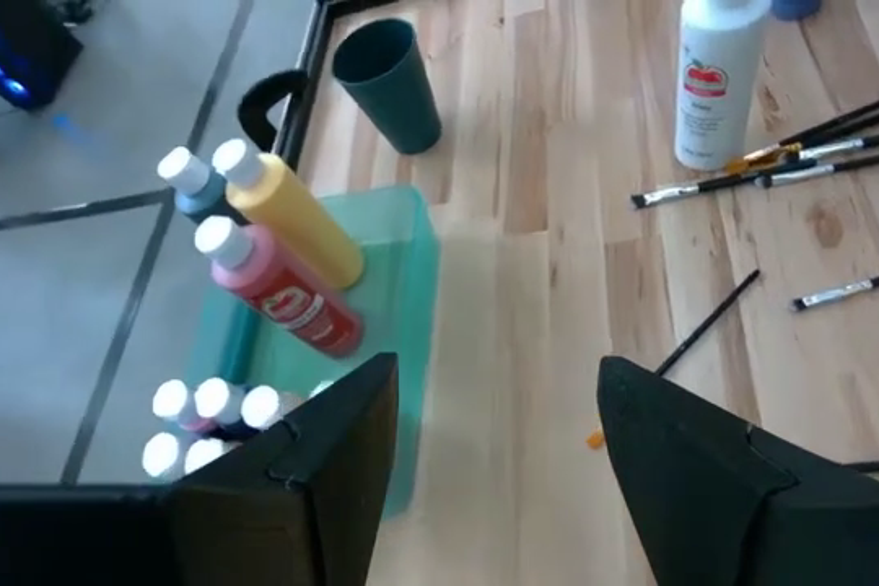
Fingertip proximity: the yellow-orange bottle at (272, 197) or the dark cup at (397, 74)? The yellow-orange bottle
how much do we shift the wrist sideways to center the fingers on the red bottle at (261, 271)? 0.13 m to the left
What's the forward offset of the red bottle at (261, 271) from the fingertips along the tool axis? Around 0.22 m
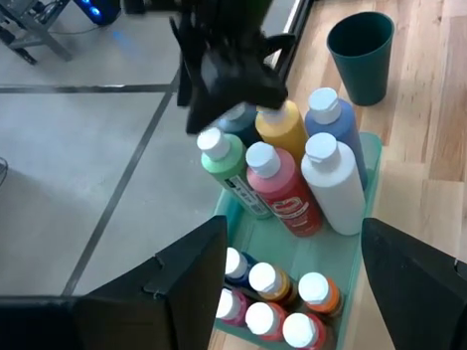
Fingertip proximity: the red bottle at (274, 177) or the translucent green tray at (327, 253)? The red bottle
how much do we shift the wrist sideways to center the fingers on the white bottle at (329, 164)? 0.04 m to the right
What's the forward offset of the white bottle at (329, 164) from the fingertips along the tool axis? Around 0.16 m
